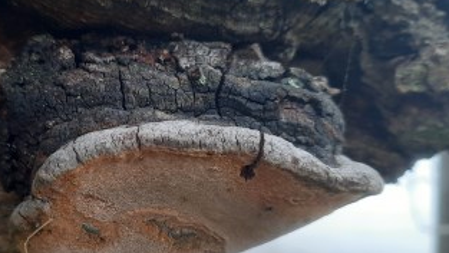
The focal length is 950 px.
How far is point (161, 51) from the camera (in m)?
0.365
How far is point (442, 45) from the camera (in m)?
0.383
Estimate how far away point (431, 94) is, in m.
0.392
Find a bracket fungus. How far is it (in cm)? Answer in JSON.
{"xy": [167, 155], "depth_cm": 34.3}
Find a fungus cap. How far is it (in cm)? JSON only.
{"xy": [174, 199], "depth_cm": 35.5}
